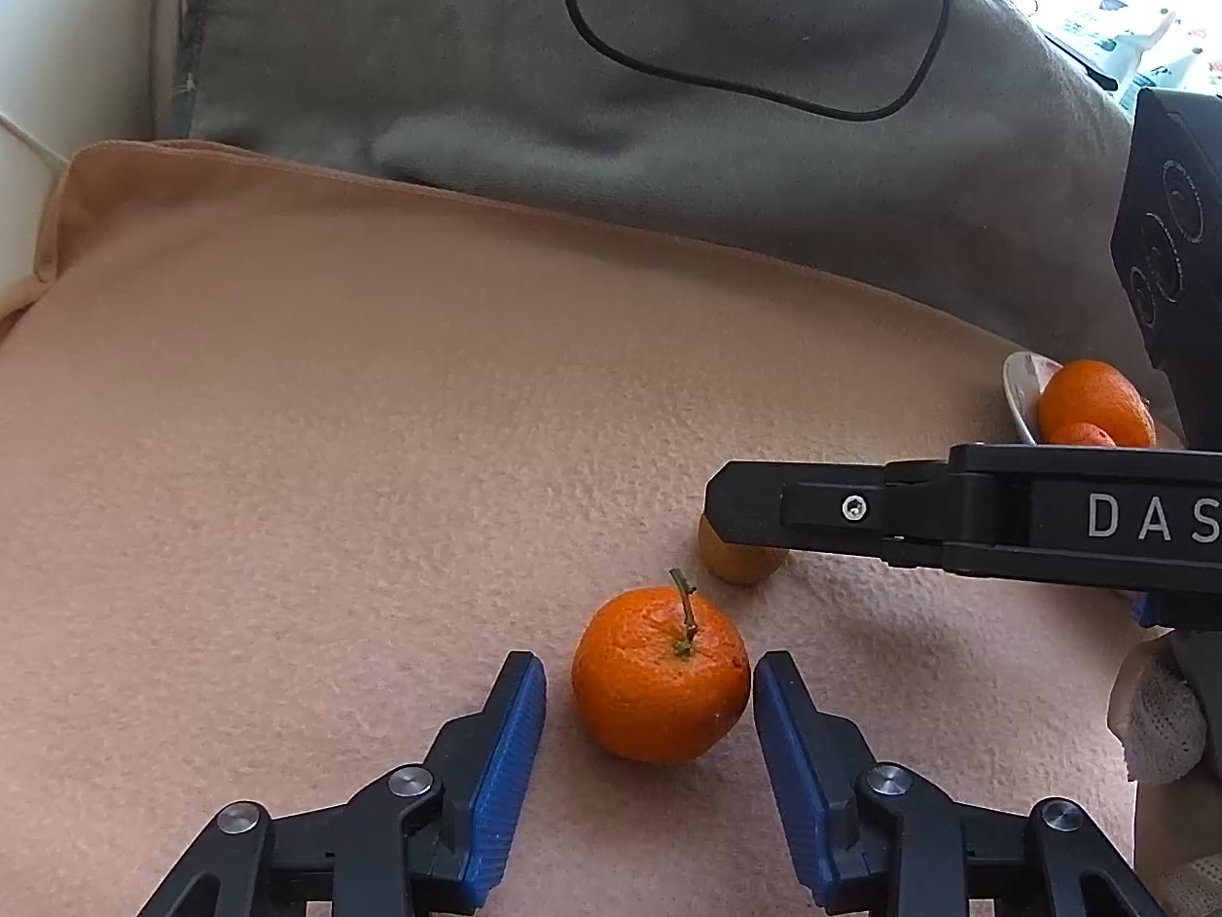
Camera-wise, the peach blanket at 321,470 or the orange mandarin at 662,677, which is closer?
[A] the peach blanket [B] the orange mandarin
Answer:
[B] the orange mandarin
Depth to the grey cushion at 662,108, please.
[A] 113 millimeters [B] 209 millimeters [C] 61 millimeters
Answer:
[B] 209 millimeters
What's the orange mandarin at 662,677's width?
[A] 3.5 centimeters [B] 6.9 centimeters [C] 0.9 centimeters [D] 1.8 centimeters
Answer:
[A] 3.5 centimeters
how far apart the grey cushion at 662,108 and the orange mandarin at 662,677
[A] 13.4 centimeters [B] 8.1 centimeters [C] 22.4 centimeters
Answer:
[C] 22.4 centimeters
